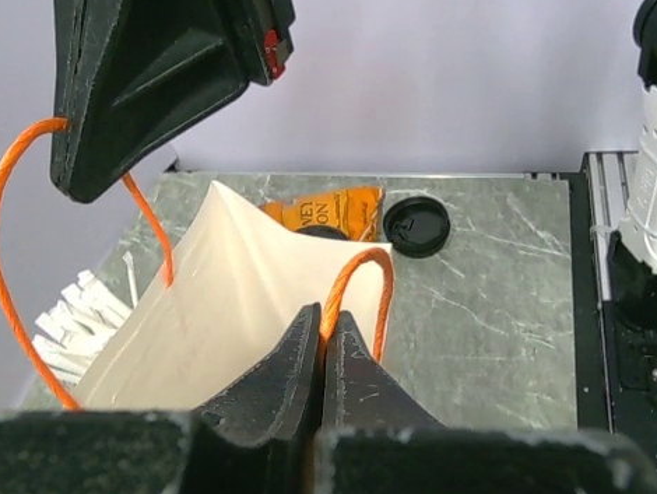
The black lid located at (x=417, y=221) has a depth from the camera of 78.4 cm.
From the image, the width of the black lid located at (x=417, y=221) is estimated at 9.3 cm.
